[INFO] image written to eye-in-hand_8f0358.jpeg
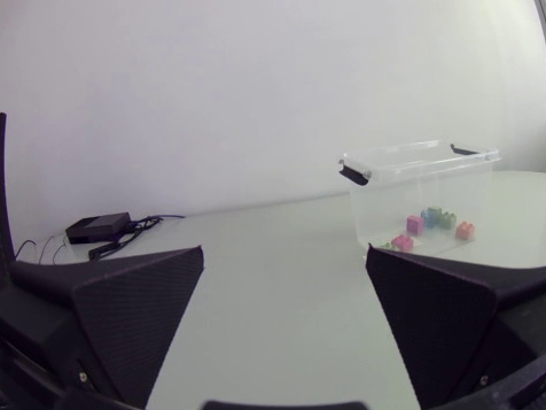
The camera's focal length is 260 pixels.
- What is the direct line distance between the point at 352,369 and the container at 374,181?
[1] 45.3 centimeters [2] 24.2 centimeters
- 2
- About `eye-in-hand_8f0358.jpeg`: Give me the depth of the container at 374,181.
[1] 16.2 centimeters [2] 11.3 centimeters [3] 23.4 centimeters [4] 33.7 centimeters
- 4
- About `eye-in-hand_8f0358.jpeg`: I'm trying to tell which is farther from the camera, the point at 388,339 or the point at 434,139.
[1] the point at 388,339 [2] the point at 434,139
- 2
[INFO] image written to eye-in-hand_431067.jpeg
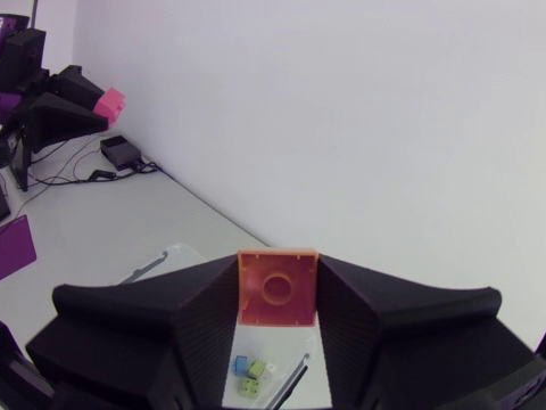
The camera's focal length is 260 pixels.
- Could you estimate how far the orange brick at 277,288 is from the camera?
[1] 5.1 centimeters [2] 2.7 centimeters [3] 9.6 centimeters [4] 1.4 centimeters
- 3
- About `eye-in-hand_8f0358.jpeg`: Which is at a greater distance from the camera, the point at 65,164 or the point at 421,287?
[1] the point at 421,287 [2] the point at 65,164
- 2
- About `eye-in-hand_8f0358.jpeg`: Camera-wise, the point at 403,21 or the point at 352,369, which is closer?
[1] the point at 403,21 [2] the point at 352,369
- 2
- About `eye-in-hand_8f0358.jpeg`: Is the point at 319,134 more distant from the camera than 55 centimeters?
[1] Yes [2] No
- 1
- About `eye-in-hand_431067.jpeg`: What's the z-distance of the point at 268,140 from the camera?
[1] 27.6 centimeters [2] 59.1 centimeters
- 2
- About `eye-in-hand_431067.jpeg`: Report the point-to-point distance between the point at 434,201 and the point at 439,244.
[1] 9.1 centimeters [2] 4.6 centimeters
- 1
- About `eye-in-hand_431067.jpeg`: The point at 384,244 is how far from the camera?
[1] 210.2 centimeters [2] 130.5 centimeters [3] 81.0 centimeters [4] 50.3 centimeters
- 4
